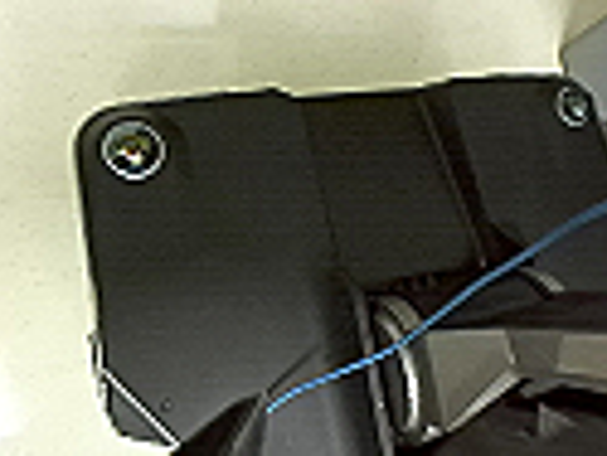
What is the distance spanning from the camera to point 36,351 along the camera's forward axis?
638 millimetres

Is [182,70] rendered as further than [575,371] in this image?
Yes

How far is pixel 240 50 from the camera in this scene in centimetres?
76.7

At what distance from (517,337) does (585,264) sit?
0.301m

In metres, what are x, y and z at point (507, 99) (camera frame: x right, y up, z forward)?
(0.257, 0.162, 0.539)

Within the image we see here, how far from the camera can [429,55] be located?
0.861 meters

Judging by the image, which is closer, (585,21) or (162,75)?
(162,75)

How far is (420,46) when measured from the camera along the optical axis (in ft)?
2.819

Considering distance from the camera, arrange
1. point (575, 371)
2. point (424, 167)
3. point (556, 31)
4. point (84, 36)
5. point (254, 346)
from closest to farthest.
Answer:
point (575, 371)
point (254, 346)
point (424, 167)
point (84, 36)
point (556, 31)

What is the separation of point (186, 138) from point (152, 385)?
0.231 m

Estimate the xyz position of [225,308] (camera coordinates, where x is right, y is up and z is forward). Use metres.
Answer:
(-0.071, -0.074, 0.411)

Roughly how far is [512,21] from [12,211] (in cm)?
99.6

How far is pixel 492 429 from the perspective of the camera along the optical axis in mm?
335

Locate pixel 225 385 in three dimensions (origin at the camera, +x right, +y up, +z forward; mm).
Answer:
(-68, -139, 393)

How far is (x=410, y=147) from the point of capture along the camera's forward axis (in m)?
0.536

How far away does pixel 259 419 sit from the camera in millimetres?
117

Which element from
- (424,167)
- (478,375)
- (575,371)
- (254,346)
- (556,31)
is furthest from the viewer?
(556,31)

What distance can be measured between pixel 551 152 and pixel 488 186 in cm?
11.3

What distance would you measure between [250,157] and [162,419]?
9.92 inches

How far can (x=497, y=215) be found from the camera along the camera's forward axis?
19.38 inches

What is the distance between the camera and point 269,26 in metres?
0.787

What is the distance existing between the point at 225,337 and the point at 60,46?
0.564 meters
